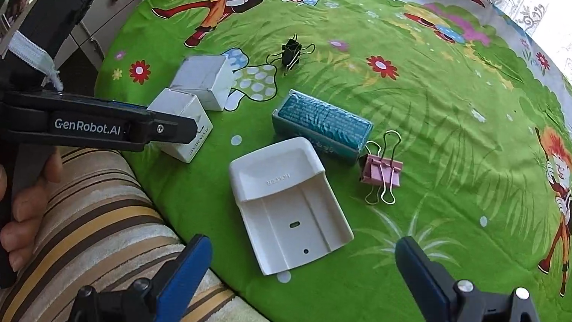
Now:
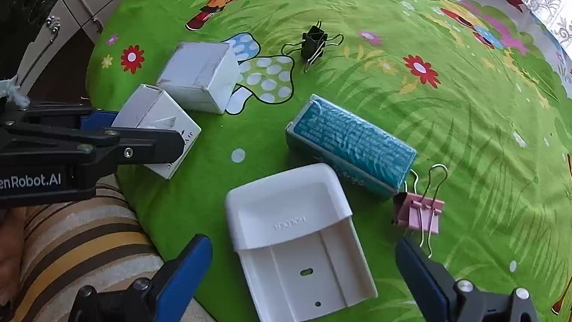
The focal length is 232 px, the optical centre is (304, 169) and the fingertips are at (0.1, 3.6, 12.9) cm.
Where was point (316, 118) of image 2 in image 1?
[294, 105]
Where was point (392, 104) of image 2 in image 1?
[356, 94]
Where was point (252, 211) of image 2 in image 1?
[249, 172]
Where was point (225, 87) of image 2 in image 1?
[223, 91]
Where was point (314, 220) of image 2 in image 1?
[296, 176]
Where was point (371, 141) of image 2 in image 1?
[336, 118]
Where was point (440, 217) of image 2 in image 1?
[401, 175]
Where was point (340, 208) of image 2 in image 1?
[315, 165]
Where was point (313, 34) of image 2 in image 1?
[290, 45]
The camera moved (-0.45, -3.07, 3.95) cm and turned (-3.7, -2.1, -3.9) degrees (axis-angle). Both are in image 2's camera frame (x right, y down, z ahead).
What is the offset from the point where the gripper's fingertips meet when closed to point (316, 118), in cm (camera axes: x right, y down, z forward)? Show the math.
Match in image 1: (294, 105)
Lens distortion: small
Without the rotation = (294, 105) rotated by (3.7, 2.1, 3.9) degrees = (307, 88)
Disparity in y = 88 - 118 = -30 px
Pixels from centre = 88 - 169 = -81 px
Depth = (focal length * move down - pixels from centre * move ahead) / disparity = (232 * (-3.07) - (-81) * 3.95) / (-30) = (-712.24 - (-319.95)) / (-30) = -392.29 / (-30) = 13.1 cm
Right of the camera = (x - centre x) * depth / focal length = (316 - 304) * 13.1 / 232 = 0.7 cm
Down from the camera = (y - centre y) * depth / focal length = (118 - 169) * 13.1 / 232 = -2.9 cm
Offset = (right, down, depth) - fingertips = (0.7, -2.9, 13.1) - (0.1, 3.6, 12.9) = (0.6, -6.5, 0.2) cm
Between the fingers? no
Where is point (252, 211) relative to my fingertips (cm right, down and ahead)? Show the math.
Match in image 1: (249, 172)
Lens distortion: small
Without the rotation = (249, 172) rotated by (3.7, 2.1, 3.9) degrees = (258, 154)
Disparity in y = 154 - 211 = -57 px
Pixels from centre = 154 - 169 = -15 px
Depth = (focal length * move down - pixels from centre * move ahead) / disparity = (232 * (-3.07) - (-15) * 3.95) / (-57) = (-712.24 - (-59.25)) / (-57) = -652.99 / (-57) = 11.5 cm
Right of the camera: about -2.7 cm
Down from the camera: about 2.2 cm
Offset = (right, down, depth) - fingertips = (-2.7, 2.2, 11.5) - (0.1, 3.6, 12.9) = (-2.8, -1.4, -1.4) cm
Between the fingers? maybe
